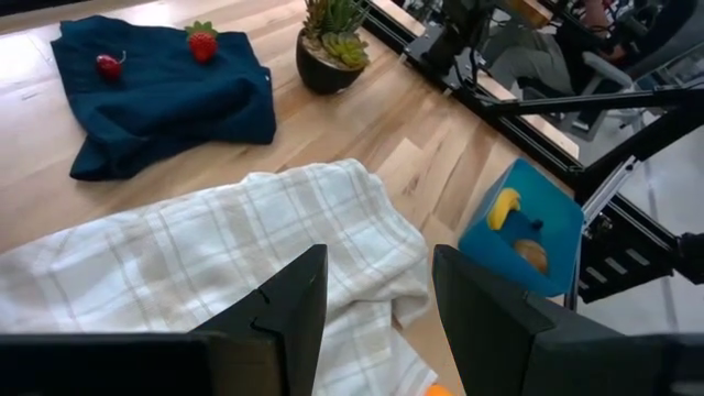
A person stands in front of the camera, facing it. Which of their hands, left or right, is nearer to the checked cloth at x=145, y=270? right
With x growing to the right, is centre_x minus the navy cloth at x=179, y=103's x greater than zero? yes
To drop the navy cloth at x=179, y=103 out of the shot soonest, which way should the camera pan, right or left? right
